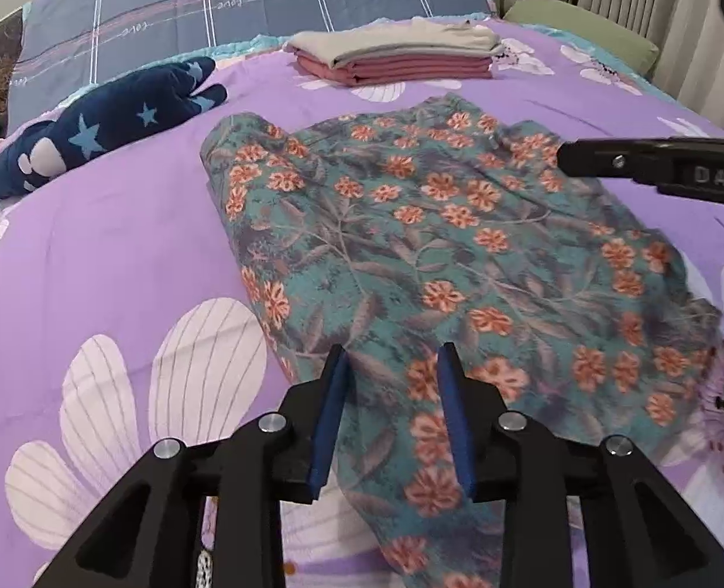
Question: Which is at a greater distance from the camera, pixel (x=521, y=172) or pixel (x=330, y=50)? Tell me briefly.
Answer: The farther one is pixel (x=330, y=50).

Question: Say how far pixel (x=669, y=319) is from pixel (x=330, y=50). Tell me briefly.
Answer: roughly 38.3 cm

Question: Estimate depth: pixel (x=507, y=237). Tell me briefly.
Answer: Estimated at 17.1 cm.

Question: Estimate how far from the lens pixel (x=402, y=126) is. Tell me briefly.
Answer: It's 24.6 cm away.

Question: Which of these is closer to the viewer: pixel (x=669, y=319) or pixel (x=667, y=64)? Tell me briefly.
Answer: Pretty sure it's pixel (x=669, y=319).

